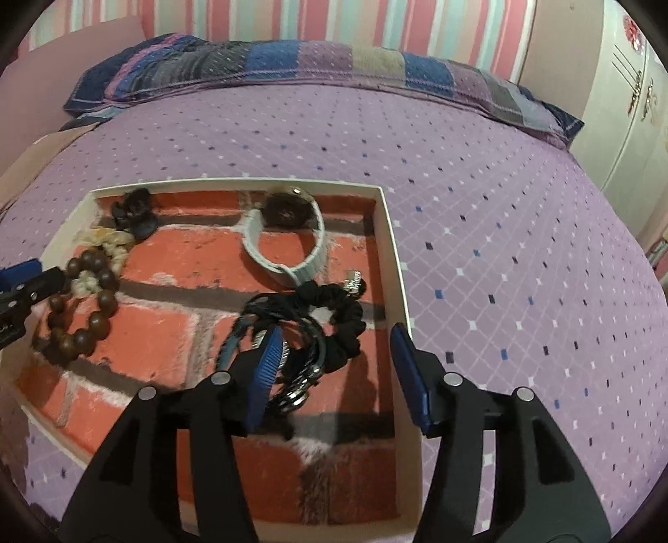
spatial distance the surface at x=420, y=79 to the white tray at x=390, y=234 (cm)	73.9
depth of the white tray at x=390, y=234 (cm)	17.5
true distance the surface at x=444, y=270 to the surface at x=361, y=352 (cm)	10.4
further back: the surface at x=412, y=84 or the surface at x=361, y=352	surface at x=412, y=84
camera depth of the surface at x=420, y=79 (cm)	61.1
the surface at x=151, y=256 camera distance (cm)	18.4
